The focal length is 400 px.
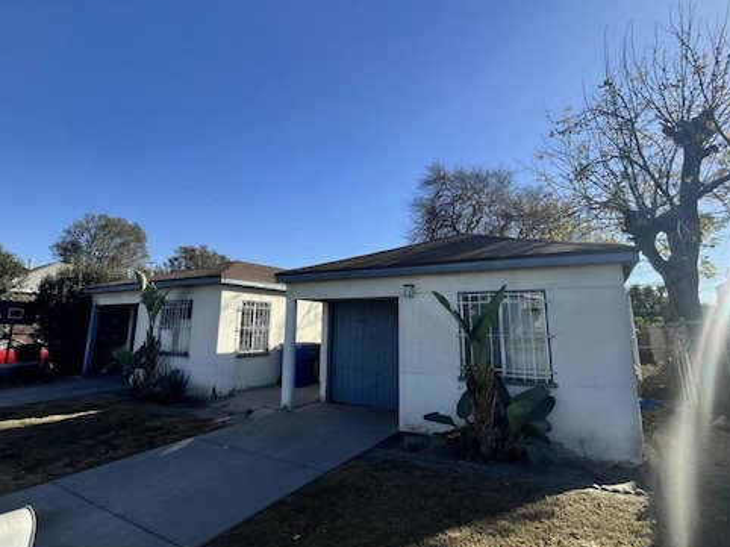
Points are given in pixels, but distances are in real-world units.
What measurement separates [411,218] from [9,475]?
86.8ft

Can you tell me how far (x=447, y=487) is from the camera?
525cm

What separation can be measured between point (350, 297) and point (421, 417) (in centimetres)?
274

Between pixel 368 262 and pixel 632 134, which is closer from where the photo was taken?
pixel 368 262

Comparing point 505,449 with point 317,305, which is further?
point 317,305

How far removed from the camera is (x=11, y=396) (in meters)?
11.2

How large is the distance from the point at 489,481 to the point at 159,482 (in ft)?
14.2

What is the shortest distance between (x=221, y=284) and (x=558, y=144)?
11.4 metres

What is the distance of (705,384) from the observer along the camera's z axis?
8.87 meters

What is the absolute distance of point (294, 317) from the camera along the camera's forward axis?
31.2 feet

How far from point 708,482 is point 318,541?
5.12 meters

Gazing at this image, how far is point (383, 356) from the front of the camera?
9.75m

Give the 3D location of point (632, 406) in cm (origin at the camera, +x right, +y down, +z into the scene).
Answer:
(391, 193, 602)

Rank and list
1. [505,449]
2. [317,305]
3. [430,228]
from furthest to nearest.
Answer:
[430,228] → [317,305] → [505,449]

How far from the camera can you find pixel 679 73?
9975 mm

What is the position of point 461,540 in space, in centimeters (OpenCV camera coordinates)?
(91, 250, 398)

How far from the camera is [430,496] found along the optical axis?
497 cm

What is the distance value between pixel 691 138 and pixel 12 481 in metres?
15.0

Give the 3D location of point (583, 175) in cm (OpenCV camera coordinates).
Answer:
(682, -311, 1222)

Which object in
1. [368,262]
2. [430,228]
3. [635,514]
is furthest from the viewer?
[430,228]

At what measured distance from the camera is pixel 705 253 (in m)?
13.9

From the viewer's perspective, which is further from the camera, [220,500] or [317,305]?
[317,305]

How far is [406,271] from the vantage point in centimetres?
784
